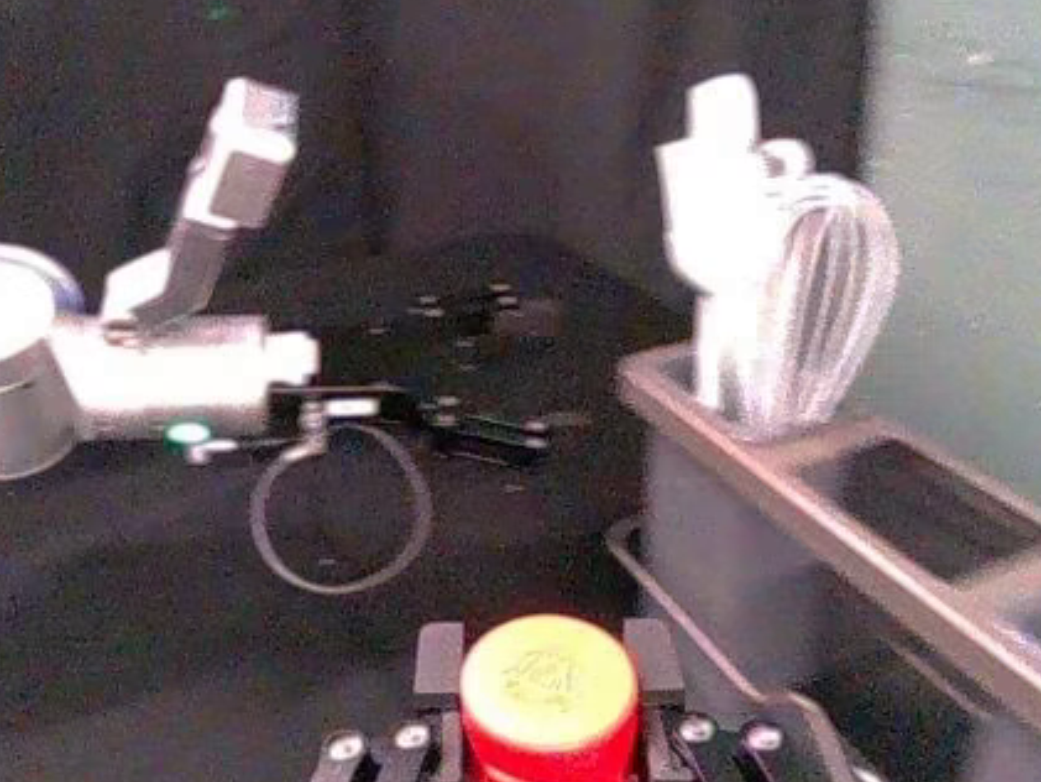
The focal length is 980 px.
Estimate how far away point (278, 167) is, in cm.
35.8
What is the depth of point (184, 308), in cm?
41.1
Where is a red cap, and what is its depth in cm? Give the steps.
Position in the image: (547, 686)
Opposite edges: (466, 728), (636, 728)
Size in the image = 636 - 466 = 170 px
Actual size ≈ 2.2 cm
Depth = focal length * actual size / size in the image = 980 * 2.2 / 170 = 12.7 cm
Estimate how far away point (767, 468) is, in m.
0.300
